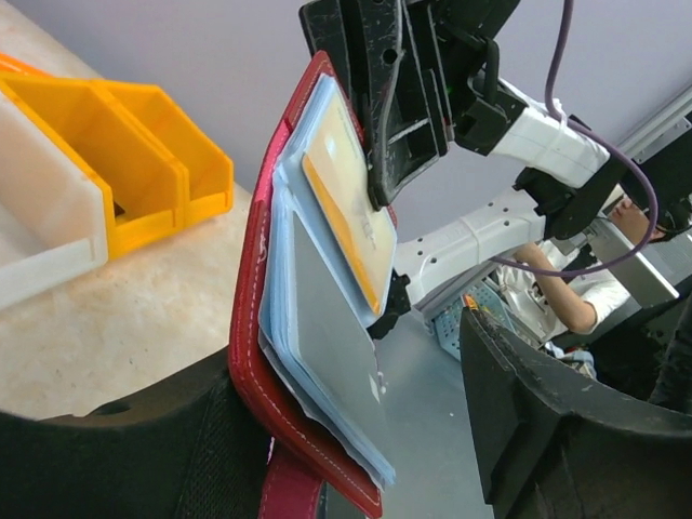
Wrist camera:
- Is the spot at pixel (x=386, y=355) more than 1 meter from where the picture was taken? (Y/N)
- N.
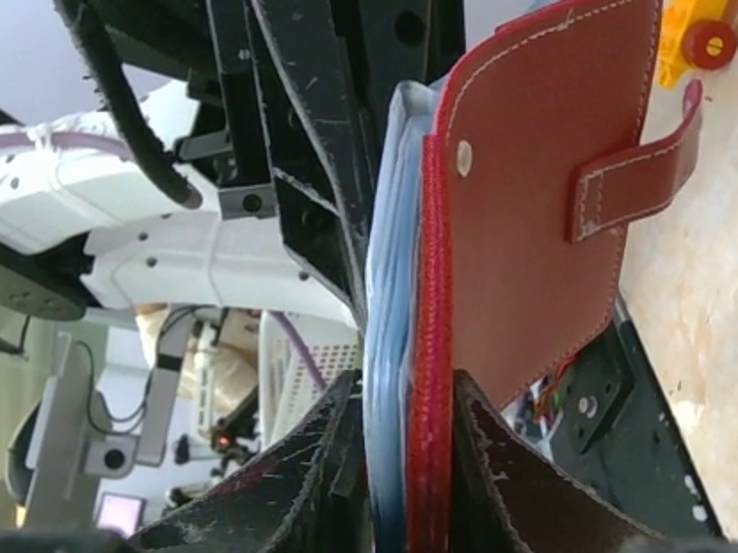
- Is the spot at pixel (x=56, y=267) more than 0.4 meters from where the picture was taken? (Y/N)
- Y.
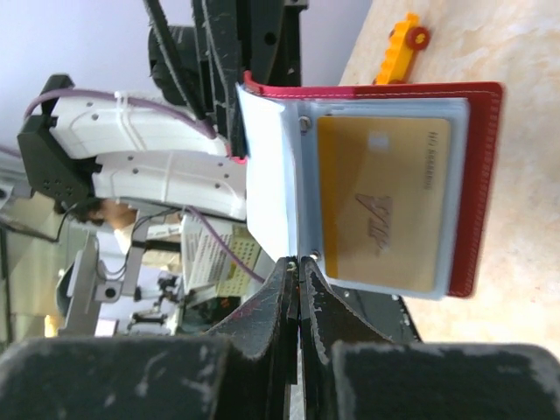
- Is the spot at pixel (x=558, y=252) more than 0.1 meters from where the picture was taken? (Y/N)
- Y.
